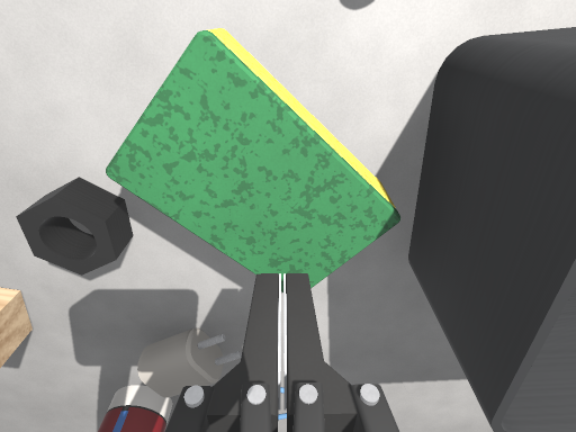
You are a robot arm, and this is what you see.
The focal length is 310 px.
Work out how far the plug at pixel column 182, row 362 is from the camera's viewpoint. 18.8 cm.
depth from camera for the nut at pixel column 68, row 236 15.9 cm.
Depth to point column 356, row 17, please. 11.6 cm.
Which of point column 46, row 109 and the sponge at pixel column 250, row 167 is the camera farther from? Point column 46, row 109.
Is it more than 10 cm from the camera to point column 100, row 307? Answer yes or no. Yes.
Estimate how far from the lens point column 502, row 109 is. 8.8 cm.
Quick one: depth of point column 368, row 92? 13.1 cm.
